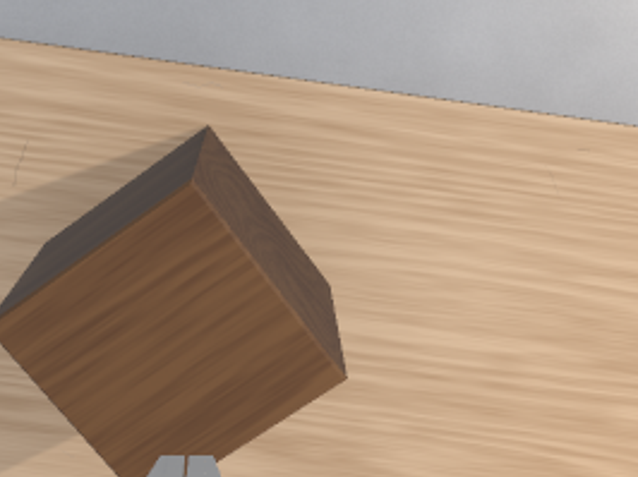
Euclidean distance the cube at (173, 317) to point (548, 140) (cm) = 11
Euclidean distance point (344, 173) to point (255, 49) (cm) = 4
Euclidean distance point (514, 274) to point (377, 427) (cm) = 6
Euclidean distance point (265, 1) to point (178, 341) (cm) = 9
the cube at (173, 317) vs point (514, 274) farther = point (514, 274)
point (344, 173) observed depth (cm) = 23
